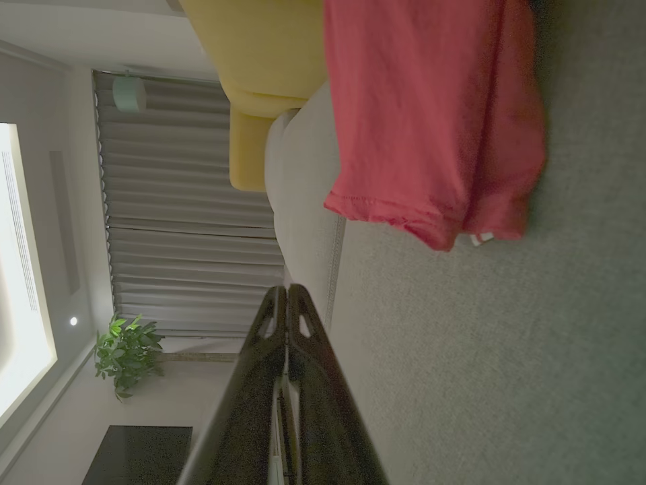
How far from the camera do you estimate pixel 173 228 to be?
356.9 centimetres

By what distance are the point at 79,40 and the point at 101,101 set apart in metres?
1.312

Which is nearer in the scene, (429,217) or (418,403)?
(429,217)

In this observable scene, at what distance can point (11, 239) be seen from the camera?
2472 millimetres

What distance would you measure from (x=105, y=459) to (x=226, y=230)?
7.866ft

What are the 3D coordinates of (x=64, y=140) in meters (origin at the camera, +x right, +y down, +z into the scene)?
(-2.522, -1.013, 3.024)

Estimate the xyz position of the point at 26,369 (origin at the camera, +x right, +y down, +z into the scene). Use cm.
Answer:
(-264.6, 112.6, 255.2)

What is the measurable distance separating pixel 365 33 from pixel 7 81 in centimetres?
330.3

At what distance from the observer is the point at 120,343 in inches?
116.73

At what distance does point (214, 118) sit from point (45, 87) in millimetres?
1476

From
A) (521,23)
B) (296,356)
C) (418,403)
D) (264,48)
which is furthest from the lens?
(264,48)

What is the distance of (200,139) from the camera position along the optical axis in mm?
3378

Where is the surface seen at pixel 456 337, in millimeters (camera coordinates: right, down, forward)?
(70, 50, 179)

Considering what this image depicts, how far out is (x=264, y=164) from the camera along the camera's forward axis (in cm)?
277.8

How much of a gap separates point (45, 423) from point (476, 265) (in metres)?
3.646

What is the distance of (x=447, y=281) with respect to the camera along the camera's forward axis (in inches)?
7.48

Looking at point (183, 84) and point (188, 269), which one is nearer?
point (183, 84)

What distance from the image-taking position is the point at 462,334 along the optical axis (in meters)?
0.175

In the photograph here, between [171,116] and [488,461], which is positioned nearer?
[488,461]

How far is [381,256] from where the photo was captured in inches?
10.80

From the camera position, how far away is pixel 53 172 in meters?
2.876

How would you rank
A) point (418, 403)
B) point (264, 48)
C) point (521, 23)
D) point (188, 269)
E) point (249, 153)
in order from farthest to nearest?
point (188, 269) > point (249, 153) > point (264, 48) > point (418, 403) > point (521, 23)

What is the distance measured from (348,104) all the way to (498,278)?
13.9 centimetres
